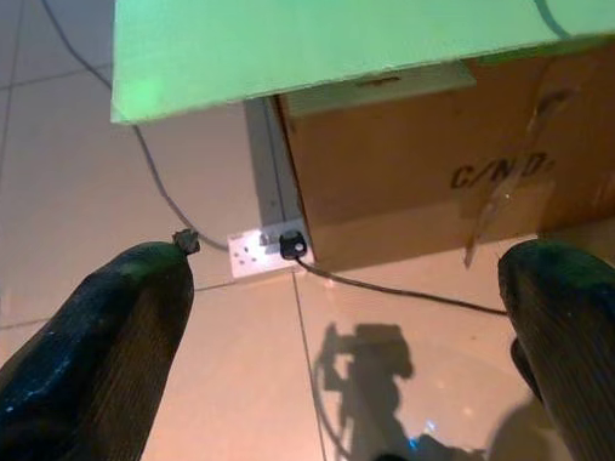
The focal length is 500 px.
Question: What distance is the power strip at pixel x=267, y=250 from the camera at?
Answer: ~80.6 cm

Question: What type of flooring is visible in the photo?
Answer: The floor is covered with smooth, light-coloured tiles.

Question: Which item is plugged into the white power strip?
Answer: A black plug with a dark cable is plugged into the white power strip.

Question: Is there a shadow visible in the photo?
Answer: Yes, a dark shadow is visible in the lower part of the photo.

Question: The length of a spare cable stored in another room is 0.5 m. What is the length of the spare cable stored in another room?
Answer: The spare cable stored in another room is 0.5 m long.

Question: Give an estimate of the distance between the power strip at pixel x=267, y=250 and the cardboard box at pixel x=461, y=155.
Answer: ~38.1 cm

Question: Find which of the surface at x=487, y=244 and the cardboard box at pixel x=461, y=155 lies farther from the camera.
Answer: The surface at x=487, y=244

